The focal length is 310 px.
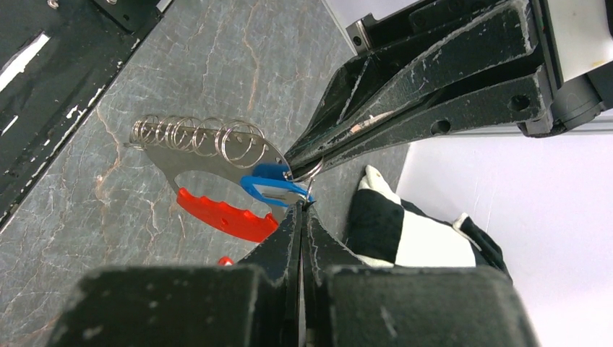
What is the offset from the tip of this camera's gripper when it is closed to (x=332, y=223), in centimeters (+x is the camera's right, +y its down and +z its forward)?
(5.9, 8.6, 51.7)

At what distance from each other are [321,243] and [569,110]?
206 millimetres

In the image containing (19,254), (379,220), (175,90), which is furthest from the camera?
(379,220)

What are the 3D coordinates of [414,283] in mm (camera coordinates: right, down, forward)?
(12, 11, 33)

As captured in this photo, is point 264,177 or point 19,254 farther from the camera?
point 19,254

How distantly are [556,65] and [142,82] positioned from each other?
386 mm

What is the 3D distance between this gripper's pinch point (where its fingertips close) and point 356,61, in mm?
95

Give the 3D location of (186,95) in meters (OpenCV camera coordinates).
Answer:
(-0.155, -0.104, 0.410)

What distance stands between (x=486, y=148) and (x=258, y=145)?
838 millimetres

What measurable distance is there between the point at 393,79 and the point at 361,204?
552mm

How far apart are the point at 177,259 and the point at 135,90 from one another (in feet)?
0.72

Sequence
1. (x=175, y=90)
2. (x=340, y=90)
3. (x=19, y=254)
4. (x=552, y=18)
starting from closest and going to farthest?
(x=552, y=18) → (x=340, y=90) → (x=19, y=254) → (x=175, y=90)

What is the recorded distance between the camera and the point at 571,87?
0.627 ft

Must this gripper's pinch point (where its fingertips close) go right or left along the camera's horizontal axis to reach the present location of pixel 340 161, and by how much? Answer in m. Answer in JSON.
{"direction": "right", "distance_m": 0.020}

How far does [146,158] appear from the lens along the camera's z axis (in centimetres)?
37.7

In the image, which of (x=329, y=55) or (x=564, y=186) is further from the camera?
(x=564, y=186)

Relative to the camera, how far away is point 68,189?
0.32 m

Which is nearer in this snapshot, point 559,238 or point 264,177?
point 264,177

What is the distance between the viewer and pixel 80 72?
321 millimetres

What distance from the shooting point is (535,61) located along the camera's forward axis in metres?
0.13

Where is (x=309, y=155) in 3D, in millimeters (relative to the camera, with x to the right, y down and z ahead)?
(2, -9, 158)

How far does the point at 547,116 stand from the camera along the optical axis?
14.5 centimetres

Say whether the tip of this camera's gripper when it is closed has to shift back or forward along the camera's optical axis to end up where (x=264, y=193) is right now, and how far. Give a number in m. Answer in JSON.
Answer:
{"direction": "forward", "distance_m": 0.020}

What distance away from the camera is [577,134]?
715mm

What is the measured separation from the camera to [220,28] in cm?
44.1

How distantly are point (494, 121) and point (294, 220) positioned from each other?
0.10 m

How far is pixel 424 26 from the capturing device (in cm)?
15.1
